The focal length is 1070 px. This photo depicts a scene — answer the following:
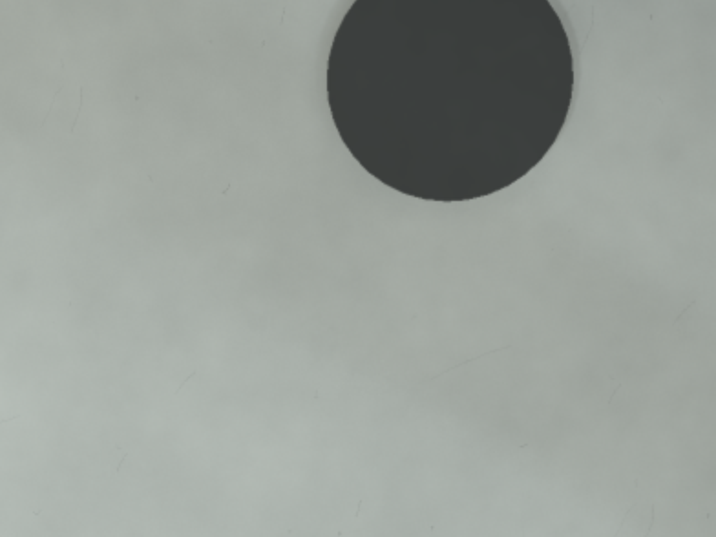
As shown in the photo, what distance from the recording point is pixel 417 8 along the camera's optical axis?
39.8 centimetres

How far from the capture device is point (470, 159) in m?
0.408

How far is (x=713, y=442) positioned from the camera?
43.5 cm

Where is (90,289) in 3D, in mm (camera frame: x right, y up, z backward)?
(-105, -8, -414)

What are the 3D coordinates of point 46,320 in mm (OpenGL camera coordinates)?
(-122, -21, -416)

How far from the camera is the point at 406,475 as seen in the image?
432mm

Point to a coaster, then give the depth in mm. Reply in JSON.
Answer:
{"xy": [450, 77], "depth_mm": 403}

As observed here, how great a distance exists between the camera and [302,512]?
0.433 m

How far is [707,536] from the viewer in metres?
0.441

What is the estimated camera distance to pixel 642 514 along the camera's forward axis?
0.438m

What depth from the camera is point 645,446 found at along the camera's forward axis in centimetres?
43.4
